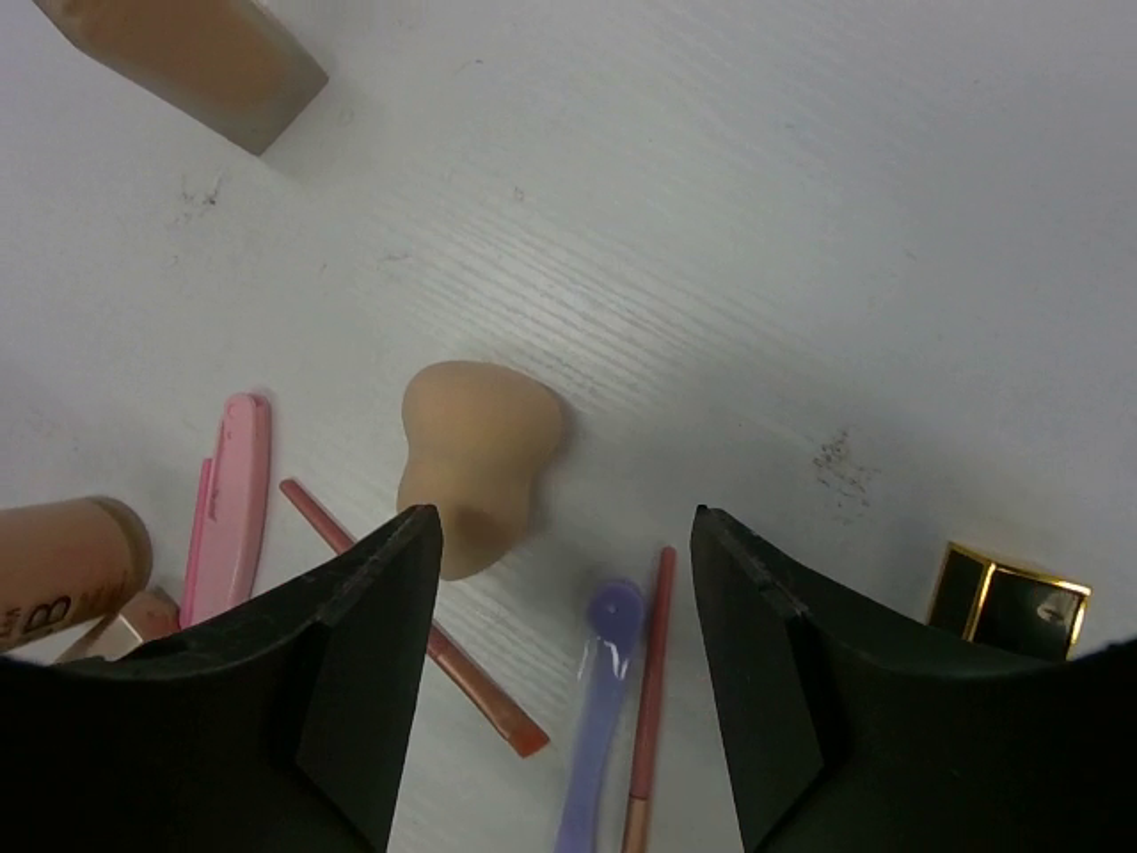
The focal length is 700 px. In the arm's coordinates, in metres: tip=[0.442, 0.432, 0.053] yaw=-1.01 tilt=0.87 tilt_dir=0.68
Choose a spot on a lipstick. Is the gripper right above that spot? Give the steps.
Lipstick: at (1015, 596)
Going straight down, the gripper lands at: (585, 501)
Offset right in the image ≈ 0.100 m
Offset up in the image ≈ -0.018 m
Image right, in the arm's axes = (cos(yaw), sin(yaw)) = (cos(-1.01), sin(-1.01)) = (0.532, -0.847)
Image up, in the arm's axes = (-sin(yaw), cos(yaw)) = (0.847, 0.532)
Move = offset right · image right + offset up · image up = 0.100 · (0.532, -0.847) + (-0.018) · (0.847, 0.532) = (0.038, -0.094) m
New position = tip + move = (0.442, 0.432) + (0.038, -0.094) = (0.480, 0.338) m
Distance to move = √(0.038² + (-0.094)²) = 0.101 m
Lined up (within 0.02 m)? 0.101 ≥ 0.02, so no
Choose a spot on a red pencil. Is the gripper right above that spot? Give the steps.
Red pencil: at (471, 676)
Going straight down, the gripper lands at: (585, 501)
Offset right in the image ≈ -0.032 m
Offset up in the image ≈ -0.049 m
Image right, in the arm's axes = (cos(yaw), sin(yaw)) = (cos(-1.01), sin(-1.01)) = (0.532, -0.847)
Image up, in the arm's axes = (-sin(yaw), cos(yaw)) = (0.847, 0.532)
Move = offset right · image right + offset up · image up = -0.032 · (0.532, -0.847) + (-0.049) · (0.847, 0.532) = (-0.059, 0.001) m
New position = tip + move = (0.442, 0.432) + (-0.059, 0.001) = (0.383, 0.433) m
Distance to move = √((-0.059)² + 0.001²) = 0.059 m
Lined up (within 0.02 m)? 0.059 ≥ 0.02, so no
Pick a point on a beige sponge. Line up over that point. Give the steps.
Beige sponge: at (477, 459)
Going straight down, the gripper lands at: (585, 501)
Offset right in the image ≈ -0.020 m
Offset up in the image ≈ 0.013 m
Image right, in the arm's axes = (cos(yaw), sin(yaw)) = (cos(-1.01), sin(-1.01)) = (0.532, -0.847)
Image up, in the arm's axes = (-sin(yaw), cos(yaw)) = (0.847, 0.532)
Move = offset right · image right + offset up · image up = -0.020 · (0.532, -0.847) + 0.013 · (0.847, 0.532) = (0.000, 0.024) m
New position = tip + move = (0.442, 0.432) + (0.000, 0.024) = (0.442, 0.456) m
Distance to move = √(0.000² + 0.024²) = 0.024 m
Lined up before the move (within 0.02 m)? 0.024 ≥ 0.02, so no
